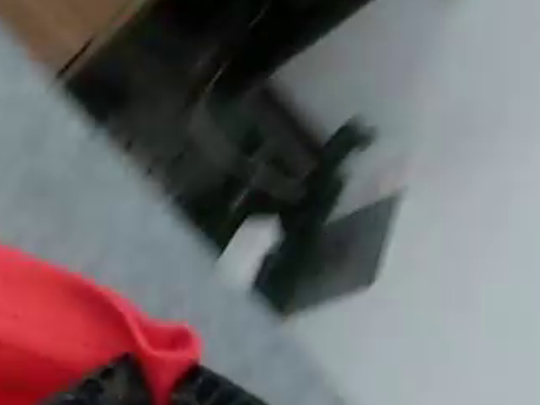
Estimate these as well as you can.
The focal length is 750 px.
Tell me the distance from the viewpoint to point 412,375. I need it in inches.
35.8 in.

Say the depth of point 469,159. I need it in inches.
46.3 in.

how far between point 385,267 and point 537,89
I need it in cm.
35.1 cm.

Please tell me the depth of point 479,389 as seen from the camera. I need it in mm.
816 mm.

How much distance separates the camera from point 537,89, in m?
1.180 m.

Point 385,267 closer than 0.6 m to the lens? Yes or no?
No.

